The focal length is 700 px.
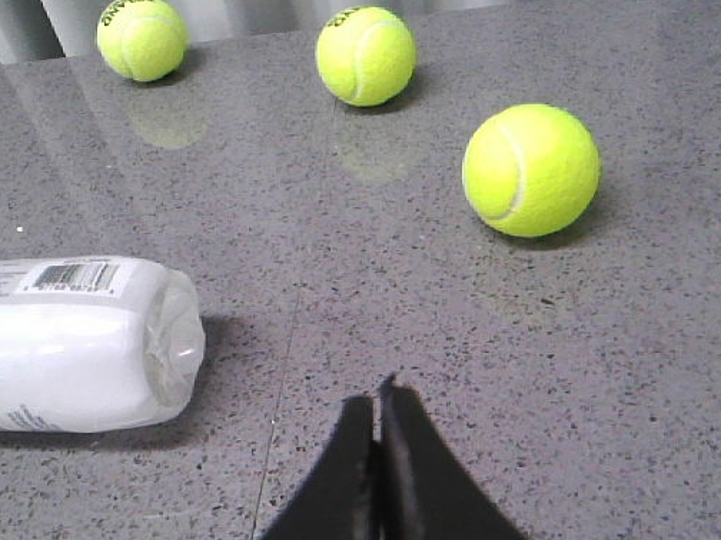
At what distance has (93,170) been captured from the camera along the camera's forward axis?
48.8cm

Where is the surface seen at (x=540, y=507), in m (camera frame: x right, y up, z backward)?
(0.065, -0.086, -0.258)

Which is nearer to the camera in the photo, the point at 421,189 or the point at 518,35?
the point at 421,189

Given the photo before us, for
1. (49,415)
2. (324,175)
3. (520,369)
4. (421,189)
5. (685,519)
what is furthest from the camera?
(324,175)

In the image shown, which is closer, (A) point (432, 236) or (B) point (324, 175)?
(A) point (432, 236)

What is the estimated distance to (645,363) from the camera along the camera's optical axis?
29.7cm

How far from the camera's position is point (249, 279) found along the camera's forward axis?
0.377 metres

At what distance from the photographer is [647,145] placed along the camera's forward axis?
1.356ft

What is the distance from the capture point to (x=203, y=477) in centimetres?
28.9

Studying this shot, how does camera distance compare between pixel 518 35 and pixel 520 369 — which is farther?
pixel 518 35

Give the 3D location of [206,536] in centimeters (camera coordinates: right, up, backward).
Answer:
(-5.8, -10.0, -27.0)

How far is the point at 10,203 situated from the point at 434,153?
281mm

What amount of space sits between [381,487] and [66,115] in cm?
54.6

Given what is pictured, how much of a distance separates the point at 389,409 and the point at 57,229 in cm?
38.8

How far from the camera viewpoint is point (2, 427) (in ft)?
0.960

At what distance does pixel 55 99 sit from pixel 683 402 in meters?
0.522

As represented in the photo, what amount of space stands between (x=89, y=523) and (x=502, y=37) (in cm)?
44.3

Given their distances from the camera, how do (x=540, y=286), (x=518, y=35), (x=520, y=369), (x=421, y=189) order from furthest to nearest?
(x=518, y=35), (x=421, y=189), (x=540, y=286), (x=520, y=369)

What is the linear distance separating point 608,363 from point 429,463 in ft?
0.762

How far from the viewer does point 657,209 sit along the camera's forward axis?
36.9cm

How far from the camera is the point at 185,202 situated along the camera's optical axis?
1.449 feet

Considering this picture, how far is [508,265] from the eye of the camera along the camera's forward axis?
13.96 inches

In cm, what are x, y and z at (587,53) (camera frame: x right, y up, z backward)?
(16.4, 15.7, -50.7)
